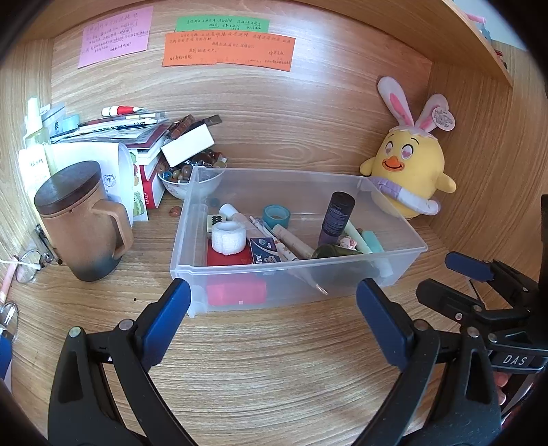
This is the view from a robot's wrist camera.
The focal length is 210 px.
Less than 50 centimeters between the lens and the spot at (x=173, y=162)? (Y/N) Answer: Y
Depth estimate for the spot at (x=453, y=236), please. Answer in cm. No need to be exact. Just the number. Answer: 30
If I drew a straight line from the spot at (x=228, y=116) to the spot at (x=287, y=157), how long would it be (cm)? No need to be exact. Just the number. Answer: 13
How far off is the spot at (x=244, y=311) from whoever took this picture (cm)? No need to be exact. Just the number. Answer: 19
